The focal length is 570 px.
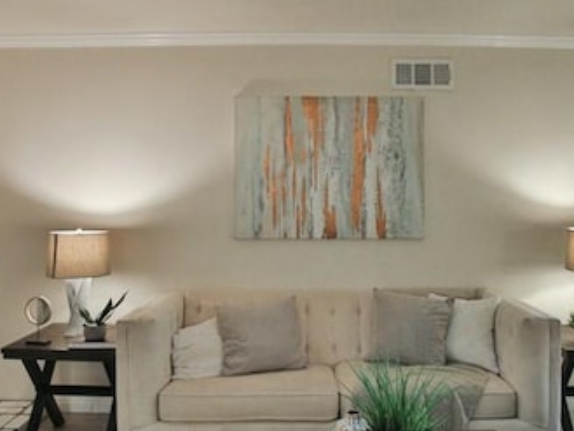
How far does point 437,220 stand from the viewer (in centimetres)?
376

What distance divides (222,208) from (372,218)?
0.99 m

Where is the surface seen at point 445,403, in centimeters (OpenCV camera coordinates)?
(78, 92, 275)

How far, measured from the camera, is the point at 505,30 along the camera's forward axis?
3567 mm

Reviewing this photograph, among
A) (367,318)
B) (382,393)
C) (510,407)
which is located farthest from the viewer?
(367,318)

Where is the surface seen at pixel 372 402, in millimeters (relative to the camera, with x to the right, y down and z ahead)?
(286, 618, 1873)

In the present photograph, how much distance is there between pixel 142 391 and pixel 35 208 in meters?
1.69

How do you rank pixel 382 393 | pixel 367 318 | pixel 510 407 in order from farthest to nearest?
pixel 367 318, pixel 510 407, pixel 382 393

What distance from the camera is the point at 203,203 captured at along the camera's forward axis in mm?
3862

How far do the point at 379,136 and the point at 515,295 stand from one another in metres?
1.40

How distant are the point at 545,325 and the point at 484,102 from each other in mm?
1644

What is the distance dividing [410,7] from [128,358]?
240cm

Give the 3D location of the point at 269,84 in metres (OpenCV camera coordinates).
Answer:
(-0.10, -0.86, 3.82)

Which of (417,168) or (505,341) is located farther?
(417,168)

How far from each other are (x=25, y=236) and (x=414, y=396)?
3.05 meters

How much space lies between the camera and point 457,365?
10.3 feet

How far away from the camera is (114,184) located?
3910 millimetres

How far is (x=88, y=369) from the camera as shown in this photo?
3976mm

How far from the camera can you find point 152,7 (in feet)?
10.9

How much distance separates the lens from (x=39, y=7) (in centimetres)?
337

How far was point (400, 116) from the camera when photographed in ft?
12.3
